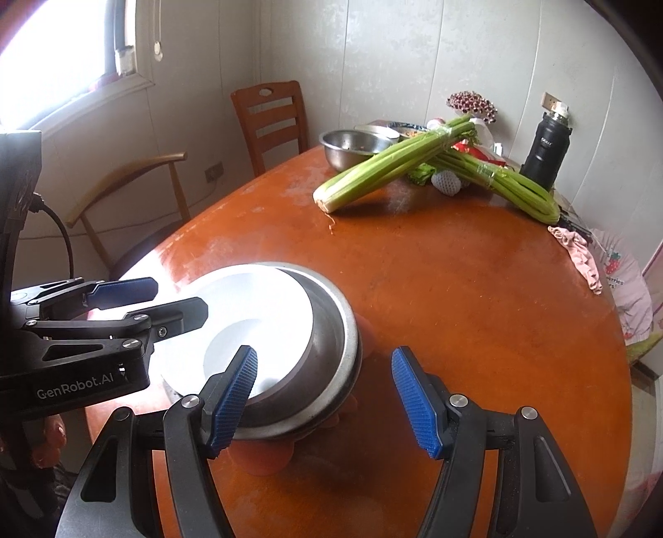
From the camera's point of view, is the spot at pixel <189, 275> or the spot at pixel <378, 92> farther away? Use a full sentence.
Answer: Of the spot at pixel <378, 92> and the spot at pixel <189, 275>, the one farther from the camera is the spot at pixel <378, 92>.
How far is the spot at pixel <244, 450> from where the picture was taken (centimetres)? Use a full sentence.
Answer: The spot at pixel <244, 450> appears at a camera distance of 14.2 centimetres.
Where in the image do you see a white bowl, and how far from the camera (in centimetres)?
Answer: <256, 315>, 17.4 centimetres
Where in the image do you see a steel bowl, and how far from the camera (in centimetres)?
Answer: <331, 356>, 15.0 centimetres
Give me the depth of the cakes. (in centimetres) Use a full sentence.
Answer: I don't see the cakes anywhere in the frame.
